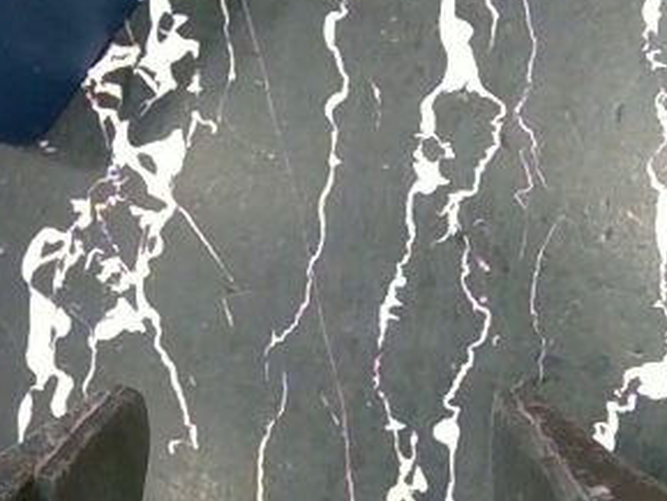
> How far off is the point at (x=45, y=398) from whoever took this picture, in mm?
326 millimetres
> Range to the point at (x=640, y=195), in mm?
248 millimetres
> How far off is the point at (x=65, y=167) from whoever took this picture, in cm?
33.0 centimetres
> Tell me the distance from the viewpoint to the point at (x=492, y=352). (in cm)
26.1 centimetres
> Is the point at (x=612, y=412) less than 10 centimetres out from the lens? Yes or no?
no
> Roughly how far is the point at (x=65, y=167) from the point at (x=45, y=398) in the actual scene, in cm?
7.5 centimetres
